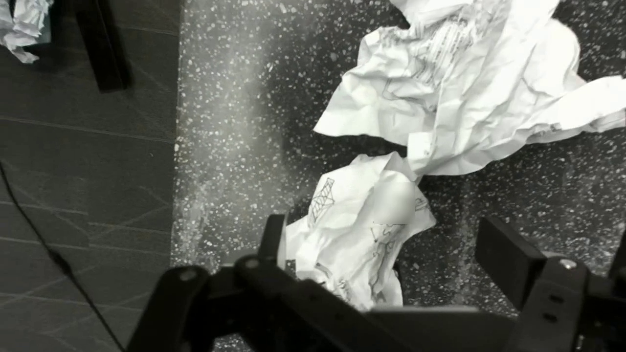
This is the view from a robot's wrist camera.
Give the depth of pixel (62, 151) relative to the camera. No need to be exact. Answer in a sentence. The range from the camera to pixel (62, 151) is 110 centimetres.
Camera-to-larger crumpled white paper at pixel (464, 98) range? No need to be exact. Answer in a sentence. Looking through the camera, the larger crumpled white paper at pixel (464, 98) is about 17 centimetres away.
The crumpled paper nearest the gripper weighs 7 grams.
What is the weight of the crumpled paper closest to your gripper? 7 grams
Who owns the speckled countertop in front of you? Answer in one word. Unknown
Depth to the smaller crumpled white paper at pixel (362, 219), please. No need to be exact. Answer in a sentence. The photo places the smaller crumpled white paper at pixel (362, 219) at a depth of 19 centimetres.
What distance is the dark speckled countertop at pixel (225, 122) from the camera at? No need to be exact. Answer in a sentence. The distance between the lens and the dark speckled countertop at pixel (225, 122) is 22 centimetres.
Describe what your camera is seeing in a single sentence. My gripper is over a dark speckled surface with crumpled white paper on it, and a dark floor with a thin cable is visible on the left.
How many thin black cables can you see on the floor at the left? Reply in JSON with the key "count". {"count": 1}
